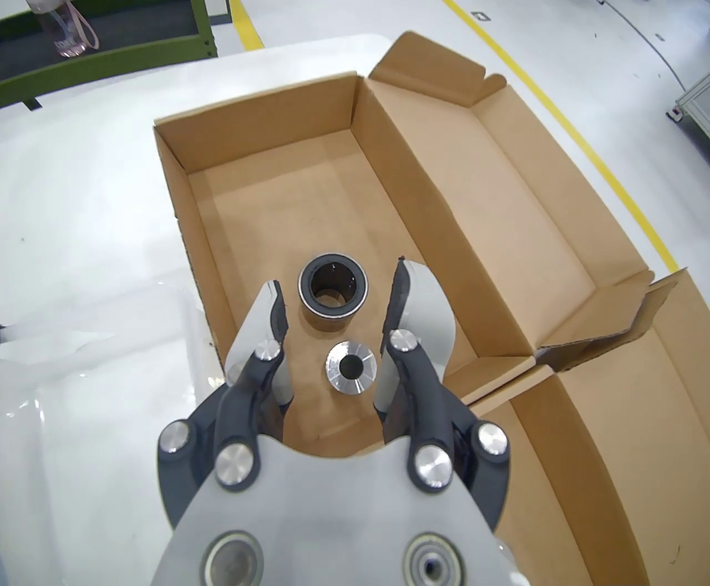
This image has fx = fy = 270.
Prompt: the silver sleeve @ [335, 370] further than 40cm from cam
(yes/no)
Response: No

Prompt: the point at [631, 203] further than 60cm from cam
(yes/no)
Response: Yes

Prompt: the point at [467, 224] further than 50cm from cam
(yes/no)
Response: No

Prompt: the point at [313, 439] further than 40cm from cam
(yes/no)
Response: No

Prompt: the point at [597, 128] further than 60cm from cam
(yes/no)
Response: Yes

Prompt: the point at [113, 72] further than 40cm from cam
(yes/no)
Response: Yes

